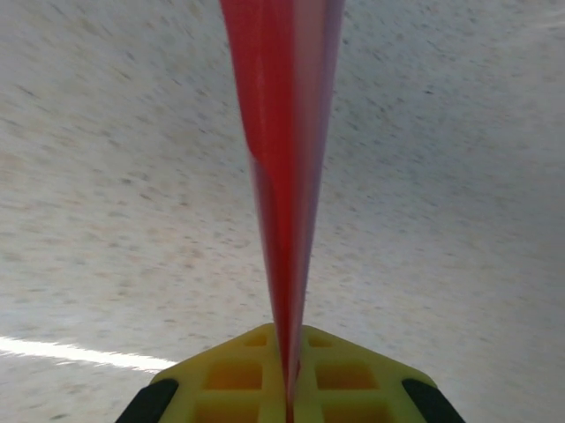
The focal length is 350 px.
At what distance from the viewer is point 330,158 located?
8.91 inches

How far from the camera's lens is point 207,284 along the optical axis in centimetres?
20.5

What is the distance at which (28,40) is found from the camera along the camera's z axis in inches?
6.40

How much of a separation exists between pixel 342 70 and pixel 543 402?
369 millimetres

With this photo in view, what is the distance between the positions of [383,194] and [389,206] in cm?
1.1

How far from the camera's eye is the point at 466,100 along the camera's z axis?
0.264m

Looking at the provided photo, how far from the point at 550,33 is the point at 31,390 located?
44.7 cm

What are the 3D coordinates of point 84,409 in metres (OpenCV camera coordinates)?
(-0.109, 0.106, 0.187)

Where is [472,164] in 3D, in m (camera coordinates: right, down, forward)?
(0.150, -0.040, 0.272)

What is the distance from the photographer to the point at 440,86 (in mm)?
253

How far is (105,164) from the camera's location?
179 mm

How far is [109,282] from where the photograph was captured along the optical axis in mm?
185

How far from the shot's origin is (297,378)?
6.3cm

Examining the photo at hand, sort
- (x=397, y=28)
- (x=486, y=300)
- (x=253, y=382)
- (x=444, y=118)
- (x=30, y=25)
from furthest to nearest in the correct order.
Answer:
(x=486, y=300) > (x=444, y=118) > (x=397, y=28) > (x=30, y=25) > (x=253, y=382)

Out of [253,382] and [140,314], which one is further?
[140,314]

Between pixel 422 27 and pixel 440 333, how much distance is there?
233mm

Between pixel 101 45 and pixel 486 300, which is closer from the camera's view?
pixel 101 45
